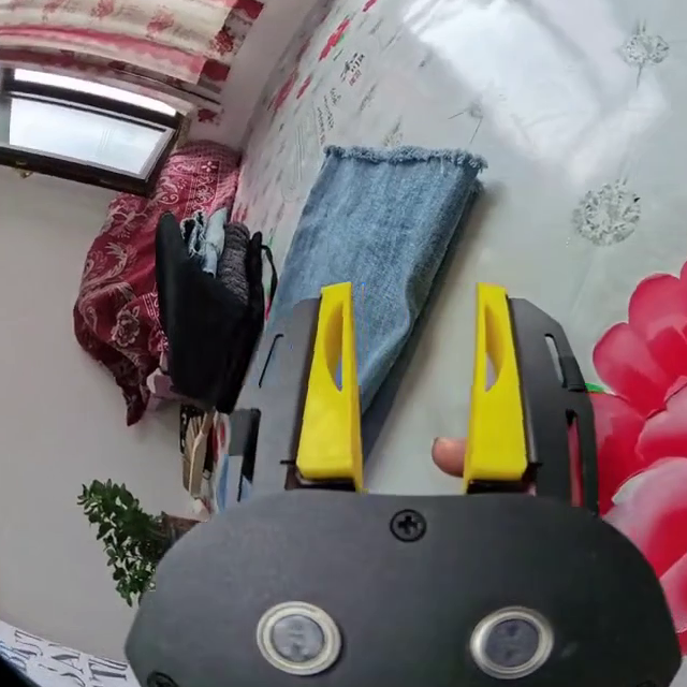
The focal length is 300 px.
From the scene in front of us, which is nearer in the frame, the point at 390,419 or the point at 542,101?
the point at 542,101

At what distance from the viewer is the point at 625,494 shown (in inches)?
3.52

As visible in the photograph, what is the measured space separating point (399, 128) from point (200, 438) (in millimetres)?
1040

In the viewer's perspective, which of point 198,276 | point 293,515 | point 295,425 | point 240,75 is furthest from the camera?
point 240,75

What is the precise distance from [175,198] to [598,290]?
1612 millimetres

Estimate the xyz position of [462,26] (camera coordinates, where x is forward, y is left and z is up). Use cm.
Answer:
(18.2, -11.0, 33.0)

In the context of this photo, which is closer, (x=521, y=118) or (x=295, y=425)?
(x=295, y=425)

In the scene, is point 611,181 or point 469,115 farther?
point 469,115

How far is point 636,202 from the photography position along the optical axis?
88 millimetres

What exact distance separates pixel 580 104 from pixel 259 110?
1.640 m

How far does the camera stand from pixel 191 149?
4.459ft

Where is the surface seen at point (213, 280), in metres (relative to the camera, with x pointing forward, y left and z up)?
(0.517, 0.239, 0.105)

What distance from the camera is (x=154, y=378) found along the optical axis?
111.6 centimetres

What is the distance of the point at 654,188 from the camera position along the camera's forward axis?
0.078 meters

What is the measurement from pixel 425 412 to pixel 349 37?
78.8 cm

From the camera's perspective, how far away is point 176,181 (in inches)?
49.99

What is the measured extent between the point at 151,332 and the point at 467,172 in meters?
1.216

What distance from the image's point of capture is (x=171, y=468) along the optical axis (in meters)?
1.290

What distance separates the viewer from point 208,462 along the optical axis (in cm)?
103.2

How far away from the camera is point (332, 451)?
2.78 inches

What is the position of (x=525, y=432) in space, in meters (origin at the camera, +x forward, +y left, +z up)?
(0.063, -0.043, -0.023)

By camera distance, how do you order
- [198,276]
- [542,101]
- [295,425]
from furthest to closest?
1. [198,276]
2. [542,101]
3. [295,425]

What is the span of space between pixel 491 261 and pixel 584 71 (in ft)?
0.491
